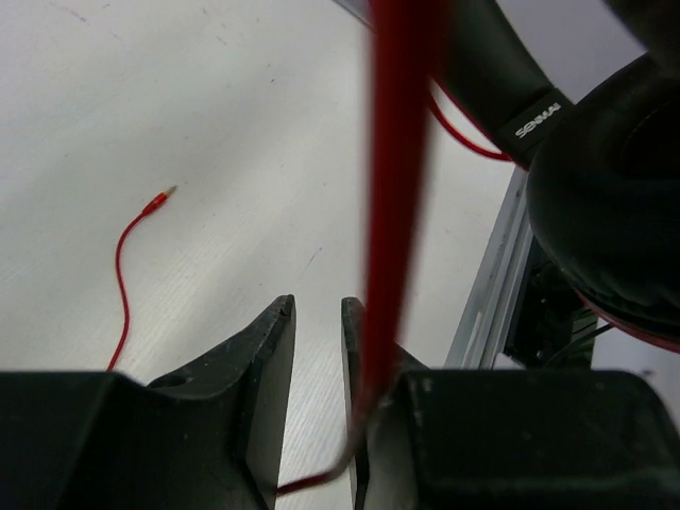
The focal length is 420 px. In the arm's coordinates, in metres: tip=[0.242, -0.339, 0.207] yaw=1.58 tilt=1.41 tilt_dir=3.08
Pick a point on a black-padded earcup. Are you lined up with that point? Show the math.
Black-padded earcup: pixel (616, 213)
Going straight down, the gripper lands at: (228, 399)
Gap right in the image ≈ 0.020 m
Gap up in the image ≈ -0.017 m (as if seen from straight overhead; perspective puts the point's pixel above the landing spot)
Image right, in the arm's axes = (cos(yaw), sin(yaw)) = (cos(1.58), sin(1.58)) = (-0.009, 1.000)
Image up, in the arm's axes = (-sin(yaw), cos(yaw)) = (-1.000, -0.009)
Move = gap right · image right + gap up · image up = 0.020 · (-0.009, 1.000) + (-0.017) · (-1.000, -0.009) = (0.017, 0.020) m
New position = tip + move = (0.242, -0.339) + (0.017, 0.020) = (0.259, -0.319) m
Distance to move = √(0.017² + 0.020²) = 0.026 m
Lined up (within 0.02 m)? 0.026 ≥ 0.02, so no
